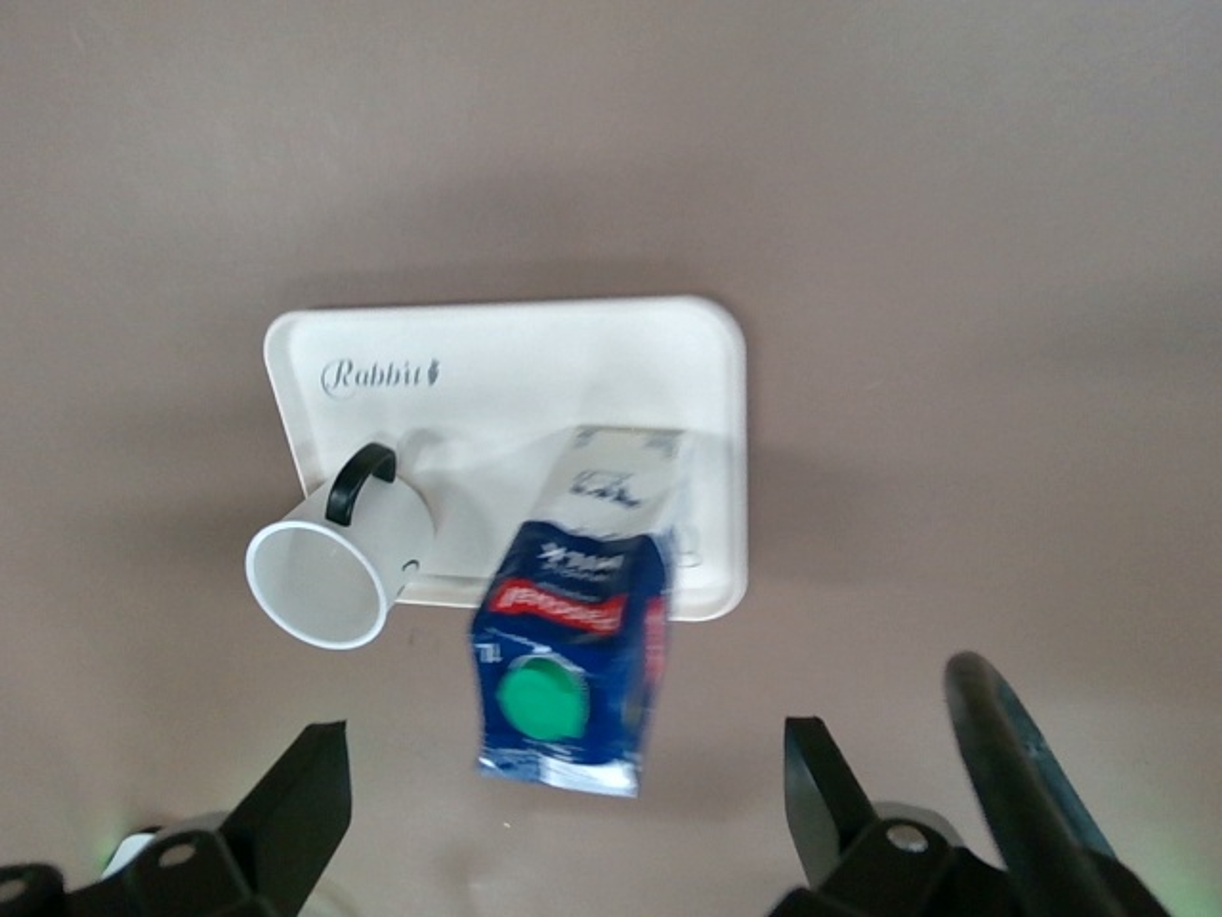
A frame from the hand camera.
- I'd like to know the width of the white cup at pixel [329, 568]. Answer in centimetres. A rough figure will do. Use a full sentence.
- Edge to edge, the white cup at pixel [329, 568] spans 12 centimetres.
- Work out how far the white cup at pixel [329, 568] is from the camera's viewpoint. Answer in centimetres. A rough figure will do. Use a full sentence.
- From the viewpoint of this photo, the white cup at pixel [329, 568] is 49 centimetres away.
